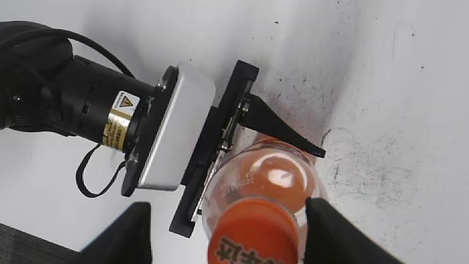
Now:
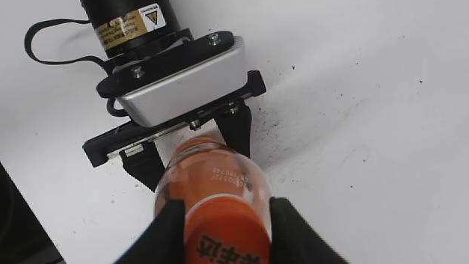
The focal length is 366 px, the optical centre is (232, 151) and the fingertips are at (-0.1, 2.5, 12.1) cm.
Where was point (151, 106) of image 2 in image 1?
[162, 173]
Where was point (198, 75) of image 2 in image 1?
[173, 121]
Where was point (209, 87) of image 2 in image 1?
[189, 122]
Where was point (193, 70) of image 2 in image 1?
[166, 121]
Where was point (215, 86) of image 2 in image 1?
[194, 115]
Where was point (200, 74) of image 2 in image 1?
[173, 119]
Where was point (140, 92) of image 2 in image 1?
[145, 172]
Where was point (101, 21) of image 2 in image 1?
[100, 137]
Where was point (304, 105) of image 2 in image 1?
[315, 41]
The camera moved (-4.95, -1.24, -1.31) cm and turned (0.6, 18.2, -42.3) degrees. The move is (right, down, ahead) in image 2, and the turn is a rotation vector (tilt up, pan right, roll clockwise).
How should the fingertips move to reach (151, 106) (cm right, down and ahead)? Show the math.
In image 1: (162, 173)
Lens distortion: small
Corrected for the turn = (162, 173) rotated by (-0.6, -18.2, 42.3) degrees = (43, 75)
Shift in x = 43 - 151 = -108 px
Pixels from centre = 43 - 232 = -189 px
Depth = (focal length × move right - pixels from centre × move ahead) / shift = (366 × (-4.95) - (-189) × (-1.31)) / (-108) = (-1811.7 - 247.59) / (-108) = -2059.29 / (-108) = 19.1 cm
Right of the camera = (x - centre x) × depth / focal length = (151 - 232) × 19.1 / 366 = -4.2 cm
Down from the camera = (y - centre y) × depth / focal length = (106 - 151) × 19.1 / 366 = -2.3 cm
Offset = (right, down, depth) - fingertips = (-4.2, -2.3, 19.1) - (-0.1, 2.5, 12.1) = (-4.1, -4.8, 7.0) cm
Would the fingertips close on that exact spot? no
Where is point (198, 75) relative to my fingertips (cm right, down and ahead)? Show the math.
In image 1: (173, 121)
Lens distortion: small
Corrected for the turn = (173, 121) rotated by (-0.6, -18.2, 42.3) degrees = (94, 43)
Shift in x = 94 - 198 = -104 px
Pixels from centre = 94 - 232 = -138 px
Depth = (focal length × move right - pixels from centre × move ahead) / shift = (366 × (-4.95) - (-138) × (-1.31)) / (-104) = (-1811.7 - 180.78) / (-104) = -1992.48 / (-104) = 19.2 cm
Right of the camera = (x - centre x) × depth / focal length = (198 - 232) × 19.2 / 366 = -1.8 cm
Down from the camera = (y - centre y) × depth / focal length = (75 - 151) × 19.2 / 366 = -4.0 cm
Offset = (right, down, depth) - fingertips = (-1.8, -4.0, 19.2) - (-0.1, 2.5, 12.1) = (-1.7, -6.5, 7.1) cm
Would the fingertips close on that exact spot? no
